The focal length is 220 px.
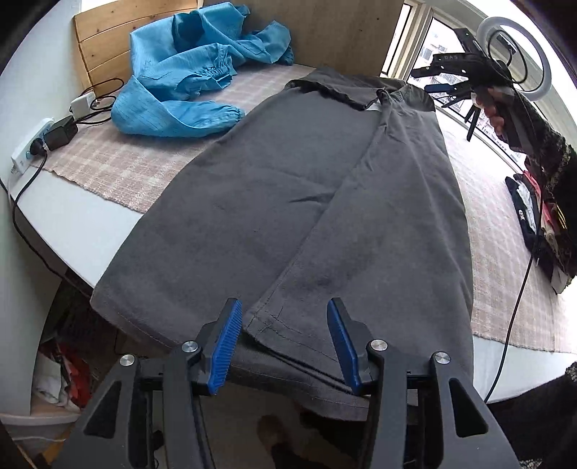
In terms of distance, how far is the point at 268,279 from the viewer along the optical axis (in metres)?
0.154

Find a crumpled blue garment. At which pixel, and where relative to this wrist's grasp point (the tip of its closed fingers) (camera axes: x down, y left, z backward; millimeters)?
(188,76), offset (-288, 148, -112)

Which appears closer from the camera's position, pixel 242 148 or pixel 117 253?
pixel 117 253

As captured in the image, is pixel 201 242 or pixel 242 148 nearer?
pixel 201 242

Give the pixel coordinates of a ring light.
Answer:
(512, 54)

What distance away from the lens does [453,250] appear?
189mm

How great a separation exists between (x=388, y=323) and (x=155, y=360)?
15.2cm

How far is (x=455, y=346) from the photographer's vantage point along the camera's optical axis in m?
0.139

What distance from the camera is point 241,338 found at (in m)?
0.128

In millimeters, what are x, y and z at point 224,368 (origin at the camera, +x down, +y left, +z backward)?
(50, 24, -76)

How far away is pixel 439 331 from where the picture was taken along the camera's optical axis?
0.144 meters

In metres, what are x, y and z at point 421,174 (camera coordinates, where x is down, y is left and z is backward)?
(-0.090, -0.176, -0.241)

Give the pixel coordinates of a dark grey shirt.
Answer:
[289, 202]

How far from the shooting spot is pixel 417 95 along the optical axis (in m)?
0.379

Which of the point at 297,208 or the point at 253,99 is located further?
the point at 253,99

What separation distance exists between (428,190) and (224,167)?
0.234 metres

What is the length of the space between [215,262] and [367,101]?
387 millimetres

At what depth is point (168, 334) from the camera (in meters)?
0.122

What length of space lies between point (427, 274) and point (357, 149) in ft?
0.542

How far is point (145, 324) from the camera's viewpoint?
12.2cm
